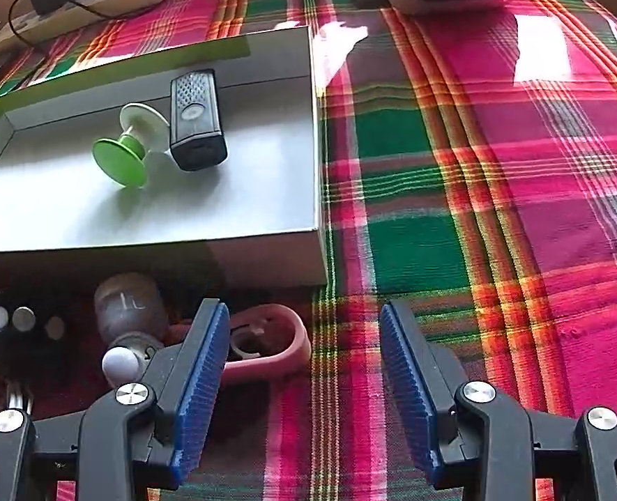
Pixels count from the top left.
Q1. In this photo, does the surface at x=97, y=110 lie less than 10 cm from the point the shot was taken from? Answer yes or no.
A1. No.

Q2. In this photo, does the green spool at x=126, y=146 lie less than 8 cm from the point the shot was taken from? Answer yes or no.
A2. No.

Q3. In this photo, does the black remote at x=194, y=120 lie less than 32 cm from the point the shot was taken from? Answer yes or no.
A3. Yes.

